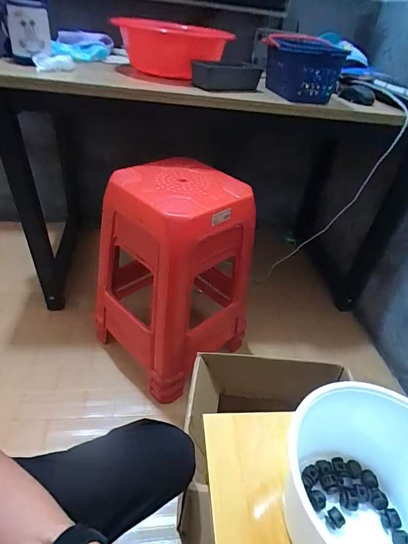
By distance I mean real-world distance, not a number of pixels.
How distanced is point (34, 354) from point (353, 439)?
1005mm

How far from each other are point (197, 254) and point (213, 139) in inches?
17.03

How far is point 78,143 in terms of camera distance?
3.856ft

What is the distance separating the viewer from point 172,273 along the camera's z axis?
835mm

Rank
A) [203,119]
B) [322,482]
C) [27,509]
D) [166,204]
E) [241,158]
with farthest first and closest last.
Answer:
[241,158] > [203,119] > [166,204] > [322,482] > [27,509]

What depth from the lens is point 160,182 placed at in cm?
79.5

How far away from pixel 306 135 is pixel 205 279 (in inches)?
21.68

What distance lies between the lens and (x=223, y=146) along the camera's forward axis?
105.1cm

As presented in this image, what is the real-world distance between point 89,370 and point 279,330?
0.827 metres

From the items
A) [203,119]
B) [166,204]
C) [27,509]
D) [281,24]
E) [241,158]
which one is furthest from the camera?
[281,24]

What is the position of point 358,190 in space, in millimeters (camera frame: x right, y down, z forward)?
(467, -248, 1030)

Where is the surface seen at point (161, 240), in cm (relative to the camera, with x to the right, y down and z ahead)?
(-9.8, -7.2, 78.2)

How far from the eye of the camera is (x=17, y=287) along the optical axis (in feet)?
4.147

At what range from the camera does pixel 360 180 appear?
100.8 centimetres

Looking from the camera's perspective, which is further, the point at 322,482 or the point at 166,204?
the point at 166,204

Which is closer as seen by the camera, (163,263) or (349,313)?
(163,263)

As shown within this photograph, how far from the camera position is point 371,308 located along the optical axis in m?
1.279

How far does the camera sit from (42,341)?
1.121 metres

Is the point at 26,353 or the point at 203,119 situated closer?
the point at 203,119

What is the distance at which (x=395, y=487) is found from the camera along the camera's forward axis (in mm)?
359

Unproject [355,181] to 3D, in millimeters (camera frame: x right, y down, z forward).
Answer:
(457, -274, 1026)

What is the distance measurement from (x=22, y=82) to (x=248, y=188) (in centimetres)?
56.0

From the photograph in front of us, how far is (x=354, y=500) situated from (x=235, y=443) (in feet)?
0.430
